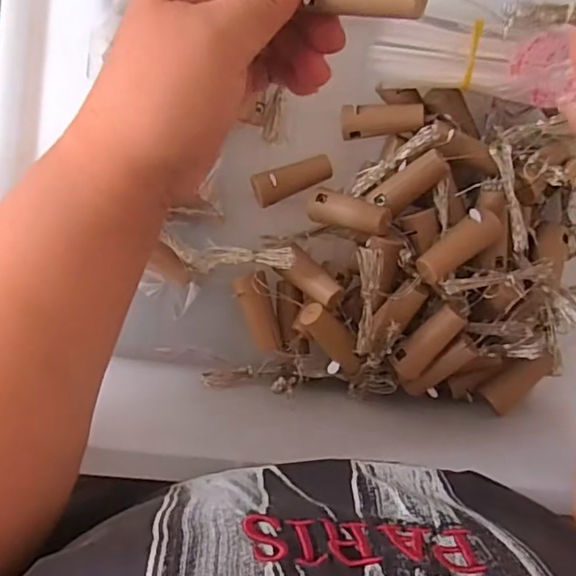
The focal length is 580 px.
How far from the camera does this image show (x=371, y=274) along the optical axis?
0.330 m

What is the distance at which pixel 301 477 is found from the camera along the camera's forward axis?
255 millimetres

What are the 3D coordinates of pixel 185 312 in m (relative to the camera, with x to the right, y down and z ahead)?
(-0.067, 0.016, 0.378)

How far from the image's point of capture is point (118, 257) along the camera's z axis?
0.216 m

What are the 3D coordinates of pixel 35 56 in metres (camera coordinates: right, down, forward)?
(-0.113, -0.104, 0.252)

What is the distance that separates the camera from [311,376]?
1.226 feet

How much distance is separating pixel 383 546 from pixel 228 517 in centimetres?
5.6

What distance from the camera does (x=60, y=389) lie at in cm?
22.1

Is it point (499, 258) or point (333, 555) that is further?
point (499, 258)

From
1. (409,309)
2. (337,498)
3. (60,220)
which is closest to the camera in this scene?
(60,220)

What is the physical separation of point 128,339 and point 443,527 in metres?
0.226

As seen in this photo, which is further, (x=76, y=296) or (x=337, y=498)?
(x=337, y=498)

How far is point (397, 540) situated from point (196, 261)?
7.82 inches

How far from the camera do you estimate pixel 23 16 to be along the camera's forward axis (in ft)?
0.801

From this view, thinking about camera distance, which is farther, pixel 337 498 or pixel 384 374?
pixel 384 374

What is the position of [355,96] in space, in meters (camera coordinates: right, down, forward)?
(0.043, -0.123, 0.371)

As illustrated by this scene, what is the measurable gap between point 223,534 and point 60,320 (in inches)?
3.75

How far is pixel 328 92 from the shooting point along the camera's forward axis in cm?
37.0

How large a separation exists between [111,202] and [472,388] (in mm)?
281

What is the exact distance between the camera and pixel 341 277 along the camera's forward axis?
1.213 feet

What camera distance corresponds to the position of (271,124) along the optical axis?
1.189ft

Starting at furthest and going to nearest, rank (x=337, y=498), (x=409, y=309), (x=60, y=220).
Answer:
(x=409, y=309) → (x=337, y=498) → (x=60, y=220)

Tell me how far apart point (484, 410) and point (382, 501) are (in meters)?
0.176
